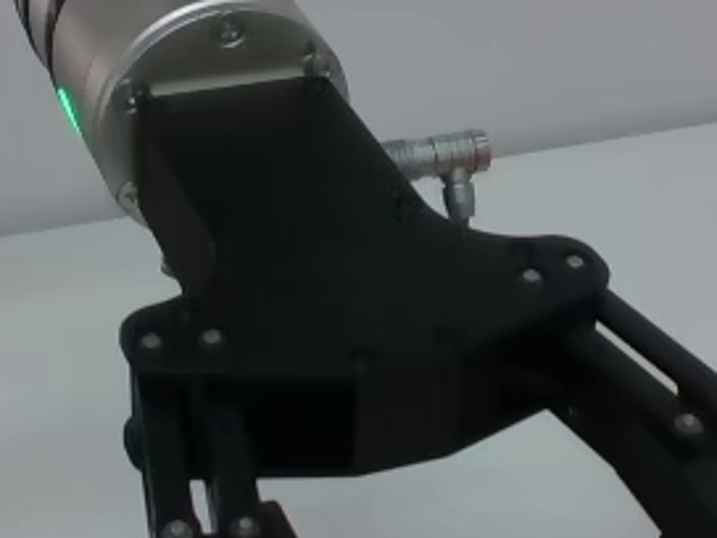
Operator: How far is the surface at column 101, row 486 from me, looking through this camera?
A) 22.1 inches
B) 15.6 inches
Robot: A
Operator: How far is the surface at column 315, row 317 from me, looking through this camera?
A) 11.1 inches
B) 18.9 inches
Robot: A
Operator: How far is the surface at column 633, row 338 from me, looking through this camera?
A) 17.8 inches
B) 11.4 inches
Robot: B
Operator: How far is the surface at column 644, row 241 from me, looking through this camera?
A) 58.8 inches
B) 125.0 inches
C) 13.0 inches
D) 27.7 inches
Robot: D
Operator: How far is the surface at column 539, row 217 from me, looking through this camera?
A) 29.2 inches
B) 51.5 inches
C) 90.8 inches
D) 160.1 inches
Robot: A
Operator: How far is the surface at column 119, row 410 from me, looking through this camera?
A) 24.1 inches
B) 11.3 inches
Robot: A
